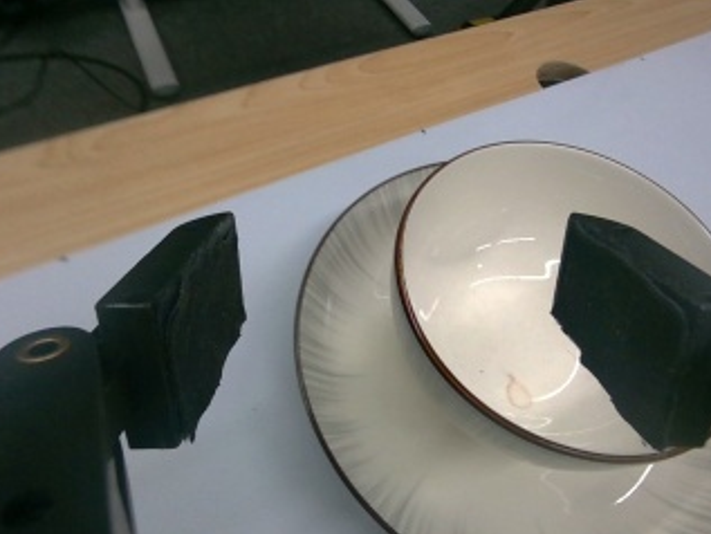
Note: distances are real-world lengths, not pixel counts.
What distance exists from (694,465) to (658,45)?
0.356 m

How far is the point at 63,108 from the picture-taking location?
123.9 centimetres

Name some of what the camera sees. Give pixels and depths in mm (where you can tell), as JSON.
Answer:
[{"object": "saucer", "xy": [364, 369], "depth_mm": 199}, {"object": "bowl", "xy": [552, 301]}]

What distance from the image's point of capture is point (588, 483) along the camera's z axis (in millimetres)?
183

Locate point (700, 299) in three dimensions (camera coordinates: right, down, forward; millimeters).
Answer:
(53, 5, 73)

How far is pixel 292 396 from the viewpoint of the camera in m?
0.200

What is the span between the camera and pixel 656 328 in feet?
0.259

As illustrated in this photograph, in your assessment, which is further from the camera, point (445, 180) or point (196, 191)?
point (196, 191)

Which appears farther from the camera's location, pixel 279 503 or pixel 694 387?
pixel 279 503

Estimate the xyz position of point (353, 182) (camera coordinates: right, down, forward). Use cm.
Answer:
(-0.1, -4.6, 26.4)

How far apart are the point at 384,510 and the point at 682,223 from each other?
0.145 m

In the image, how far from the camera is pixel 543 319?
21.8cm

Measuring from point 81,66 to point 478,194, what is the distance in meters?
1.478

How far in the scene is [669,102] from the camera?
327mm

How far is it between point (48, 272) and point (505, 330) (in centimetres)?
20.7

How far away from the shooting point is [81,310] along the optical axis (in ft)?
0.699

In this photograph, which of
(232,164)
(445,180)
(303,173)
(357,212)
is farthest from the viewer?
(232,164)

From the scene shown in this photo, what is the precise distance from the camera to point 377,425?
0.610 feet
